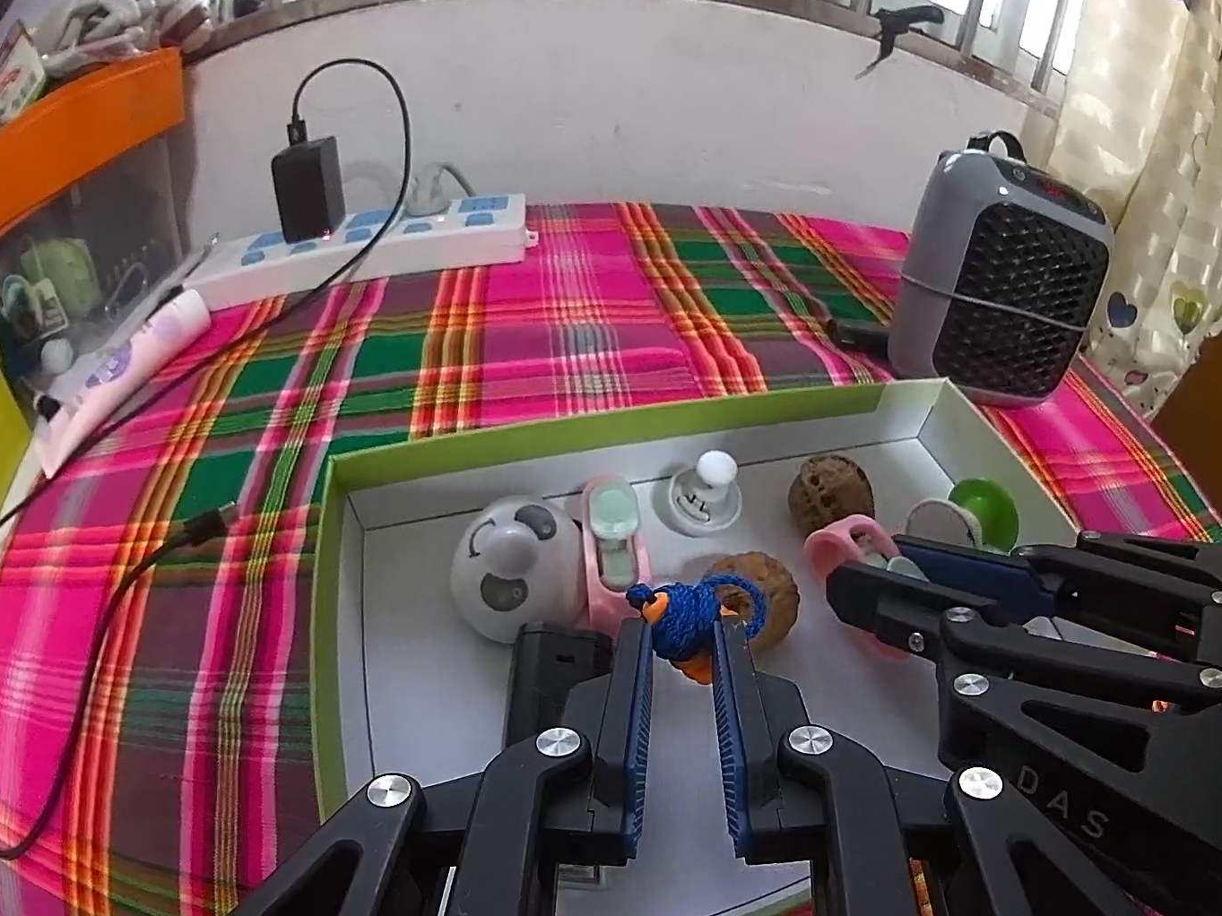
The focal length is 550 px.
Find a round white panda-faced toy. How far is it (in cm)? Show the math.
Pixel: (509, 569)
Opposite edges: (449, 575), (584, 565)
Size in the image = sqrt((584 - 449)^2 + (575 - 565)^2) = 135 px
True size ≈ 3.8 cm
Distance from the camera = focal length * true size / size in the image = 550 * 3.8 / 135 = 15.5 cm
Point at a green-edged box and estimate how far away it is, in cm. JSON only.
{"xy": [591, 429], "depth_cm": 17.2}
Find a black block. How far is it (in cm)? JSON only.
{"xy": [554, 662], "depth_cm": 12.8}
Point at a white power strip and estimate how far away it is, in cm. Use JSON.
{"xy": [453, 242], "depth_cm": 29.5}
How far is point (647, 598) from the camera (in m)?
0.123
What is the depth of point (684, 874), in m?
0.113
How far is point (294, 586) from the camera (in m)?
0.149
